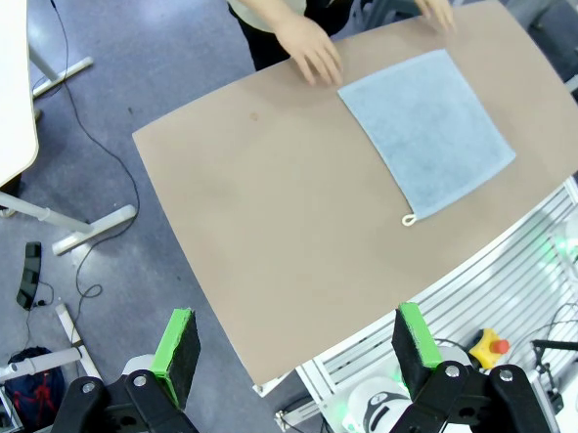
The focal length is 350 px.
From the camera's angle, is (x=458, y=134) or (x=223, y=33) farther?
(x=223, y=33)

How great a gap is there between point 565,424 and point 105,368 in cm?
188.8

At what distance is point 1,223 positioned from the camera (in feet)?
5.084

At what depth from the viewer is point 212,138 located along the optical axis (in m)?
0.733

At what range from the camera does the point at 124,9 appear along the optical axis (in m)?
1.846

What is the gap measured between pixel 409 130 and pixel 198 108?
47.6 cm

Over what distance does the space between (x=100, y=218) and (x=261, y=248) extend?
125.3 cm

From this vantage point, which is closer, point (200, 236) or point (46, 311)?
point (200, 236)

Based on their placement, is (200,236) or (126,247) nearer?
(200,236)

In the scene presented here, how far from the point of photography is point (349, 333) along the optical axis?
0.663m

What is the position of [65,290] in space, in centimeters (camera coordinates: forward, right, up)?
(150.5, -112.0, -36.9)

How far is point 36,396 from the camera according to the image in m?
1.257

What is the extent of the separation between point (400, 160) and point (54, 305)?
5.608ft

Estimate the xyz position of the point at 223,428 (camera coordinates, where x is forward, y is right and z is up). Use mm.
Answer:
(1419, -306, -977)

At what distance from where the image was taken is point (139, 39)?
70.69 inches

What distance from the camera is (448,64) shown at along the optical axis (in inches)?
31.63

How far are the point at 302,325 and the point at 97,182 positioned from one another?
1433 mm

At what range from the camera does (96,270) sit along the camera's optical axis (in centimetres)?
153.5

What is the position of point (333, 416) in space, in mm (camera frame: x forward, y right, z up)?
(739, 104, -471)

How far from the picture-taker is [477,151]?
0.757 meters

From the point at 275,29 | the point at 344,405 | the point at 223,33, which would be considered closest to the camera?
the point at 275,29

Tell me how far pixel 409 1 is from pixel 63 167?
195.1 centimetres

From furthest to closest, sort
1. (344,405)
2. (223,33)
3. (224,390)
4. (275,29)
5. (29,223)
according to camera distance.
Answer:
(223,33), (29,223), (224,390), (344,405), (275,29)
